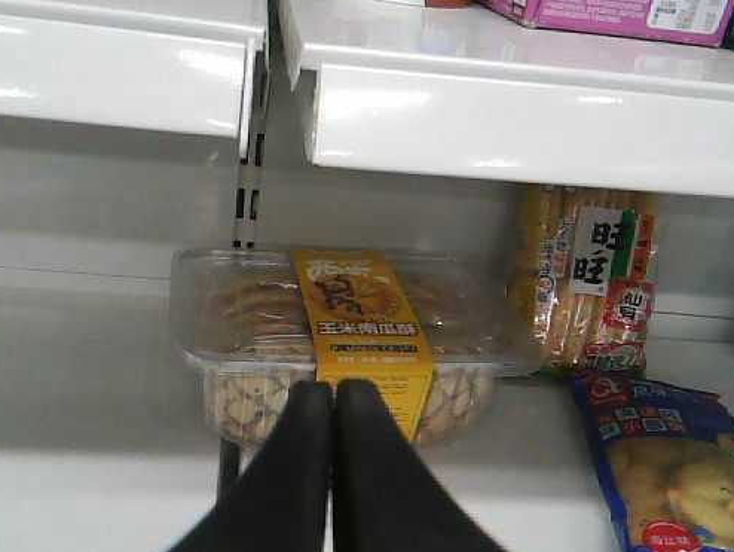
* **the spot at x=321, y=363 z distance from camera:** 436 mm
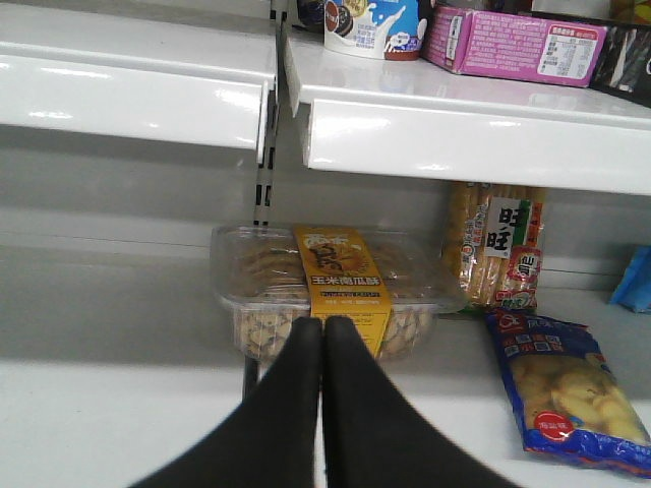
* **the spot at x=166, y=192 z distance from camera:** 609 mm
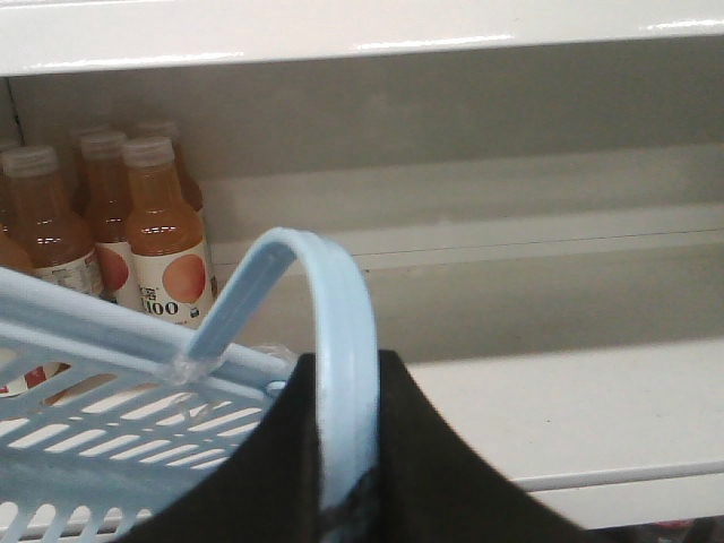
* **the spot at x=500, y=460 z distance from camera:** 387 mm
